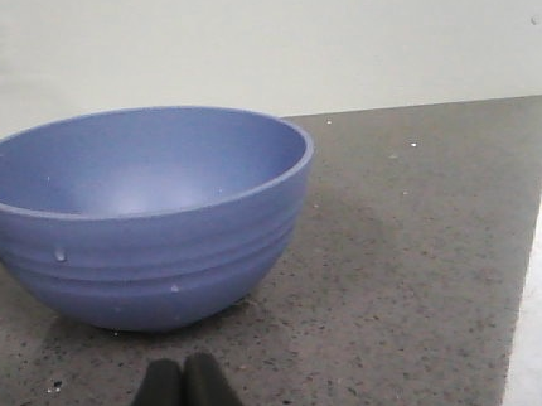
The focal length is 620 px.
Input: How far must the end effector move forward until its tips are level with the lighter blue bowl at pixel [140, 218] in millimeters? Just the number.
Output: 92
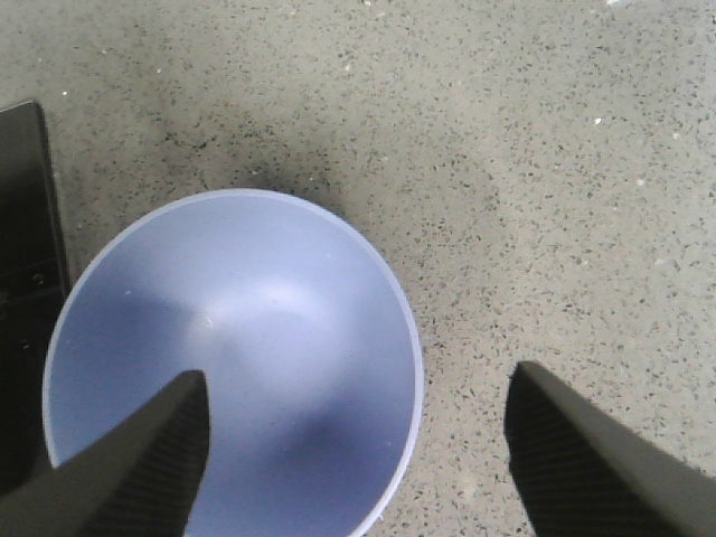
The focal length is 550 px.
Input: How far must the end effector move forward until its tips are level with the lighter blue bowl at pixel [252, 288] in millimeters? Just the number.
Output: 157
